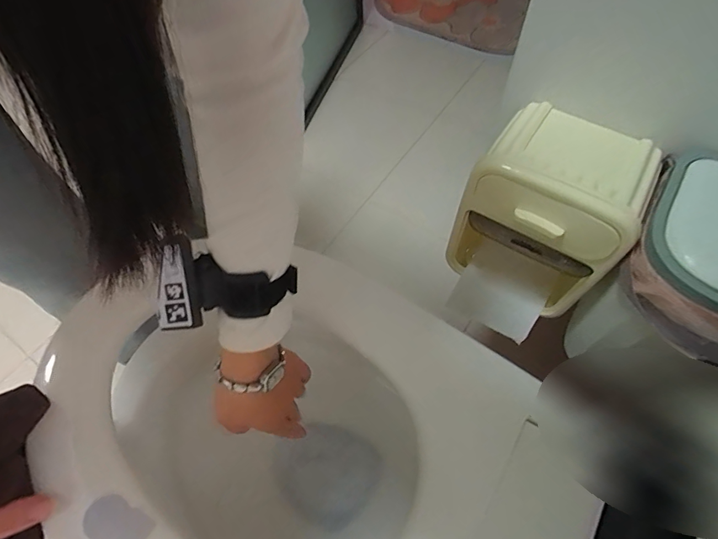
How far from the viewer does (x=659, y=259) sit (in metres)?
0.333

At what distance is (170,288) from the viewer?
29.4 centimetres

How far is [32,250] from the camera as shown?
1.404ft

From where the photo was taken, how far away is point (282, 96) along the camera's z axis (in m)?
0.235

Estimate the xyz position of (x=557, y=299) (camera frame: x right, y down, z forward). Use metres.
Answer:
(0.243, 0.036, 0.492)

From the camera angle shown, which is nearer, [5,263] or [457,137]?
[5,263]

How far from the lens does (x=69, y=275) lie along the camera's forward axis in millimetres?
450

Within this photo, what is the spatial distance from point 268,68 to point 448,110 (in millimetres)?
1297

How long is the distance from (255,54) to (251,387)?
243 mm

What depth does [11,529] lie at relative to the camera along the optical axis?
0.272 meters

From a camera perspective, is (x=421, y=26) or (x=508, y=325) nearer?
(x=508, y=325)

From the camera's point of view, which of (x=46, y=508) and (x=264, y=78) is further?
(x=46, y=508)

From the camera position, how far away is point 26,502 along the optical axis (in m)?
0.280

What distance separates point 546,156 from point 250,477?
51.9 centimetres

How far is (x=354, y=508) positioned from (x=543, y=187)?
0.456 metres

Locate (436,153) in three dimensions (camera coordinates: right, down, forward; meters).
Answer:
(0.279, -0.419, 1.455)

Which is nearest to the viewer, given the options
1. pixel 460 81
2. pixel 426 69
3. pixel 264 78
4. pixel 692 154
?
pixel 264 78

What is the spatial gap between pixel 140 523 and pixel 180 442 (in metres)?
0.189

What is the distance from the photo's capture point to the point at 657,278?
0.342m

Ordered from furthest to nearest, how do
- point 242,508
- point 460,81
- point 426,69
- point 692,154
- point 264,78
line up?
point 426,69 > point 460,81 > point 242,508 > point 692,154 > point 264,78

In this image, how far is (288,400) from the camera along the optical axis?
402mm

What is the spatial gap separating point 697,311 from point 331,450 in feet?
1.476

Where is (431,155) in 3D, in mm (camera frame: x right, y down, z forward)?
(267, -418, 1474)
